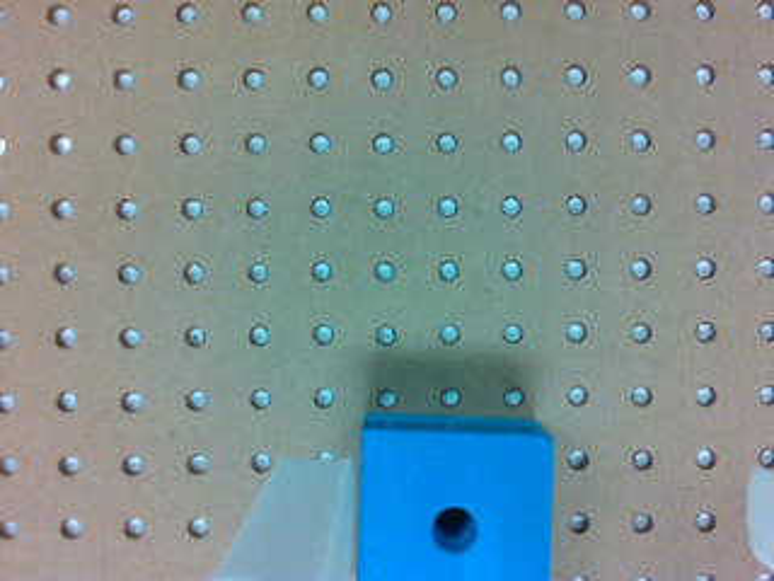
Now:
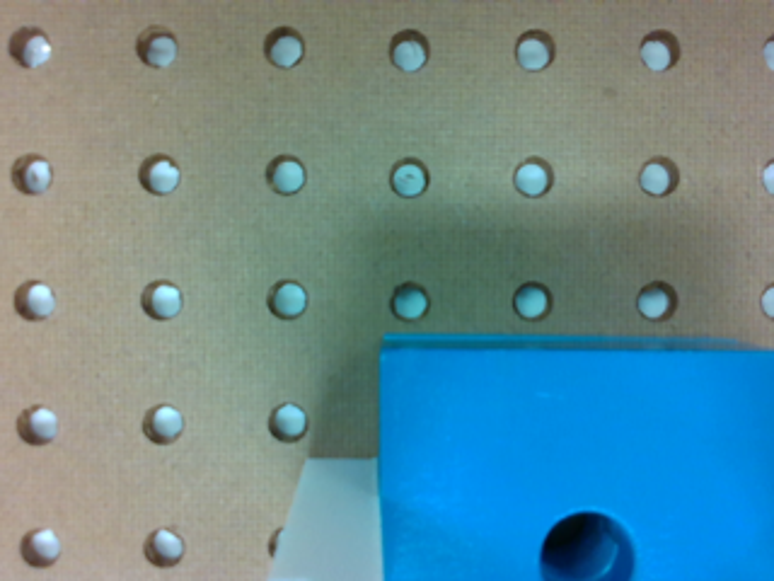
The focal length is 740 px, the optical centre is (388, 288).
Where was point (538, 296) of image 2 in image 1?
[453, 394]
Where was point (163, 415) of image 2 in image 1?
[261, 457]
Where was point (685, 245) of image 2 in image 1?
[527, 368]
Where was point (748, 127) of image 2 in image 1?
[558, 308]
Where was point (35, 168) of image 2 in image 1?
[195, 333]
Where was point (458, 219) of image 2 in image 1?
[411, 356]
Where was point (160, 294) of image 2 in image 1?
[259, 395]
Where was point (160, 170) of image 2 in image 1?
[259, 333]
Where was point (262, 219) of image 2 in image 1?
[311, 357]
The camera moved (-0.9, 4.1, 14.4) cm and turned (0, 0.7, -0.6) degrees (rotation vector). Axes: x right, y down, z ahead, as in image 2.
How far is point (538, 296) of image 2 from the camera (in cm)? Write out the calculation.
Same point in image 1: (453, 394)
Lens distortion: small
With the camera's turn undone = (453, 394) rotated by (0, -0.7, 0.6) degrees = (443, 395)
Shift in y = 395 - 296 = 99 px
Pixels from centre = 395 - 288 = 107 px
Depth = (focal length * move down - pixels from centre * move ahead) / shift = (740 * 4.1 - 107 * 14.4) / 99 = (3034 - 1540.8) / 99 = 1493.2 / 99 = 15.1 cm
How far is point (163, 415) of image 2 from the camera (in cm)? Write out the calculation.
Same point in image 1: (261, 457)
Lens distortion: small
With the camera's turn undone = (261, 457) rotated by (0, -0.7, 0.6) degrees = (250, 456)
Shift in x = 250 - 163 = 87 px
Pixels from centre = 250 - 388 = -138 px
Depth = (focal length * move right - pixels from centre * move ahead) / shift = (740 * (-0.9) - (-138) * 14.4) / 87 = (-666 - (-1987.2)) / 87 = 1321.2 / 87 = 15.2 cm
